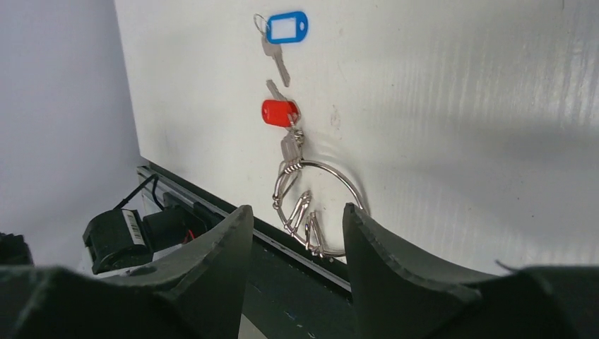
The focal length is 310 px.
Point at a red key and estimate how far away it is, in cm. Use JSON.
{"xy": [277, 109], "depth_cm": 25.9}
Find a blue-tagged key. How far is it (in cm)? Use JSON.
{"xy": [287, 24], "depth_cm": 24.1}
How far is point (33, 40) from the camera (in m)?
0.571
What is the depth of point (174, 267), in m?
0.074
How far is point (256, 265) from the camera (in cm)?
36.8
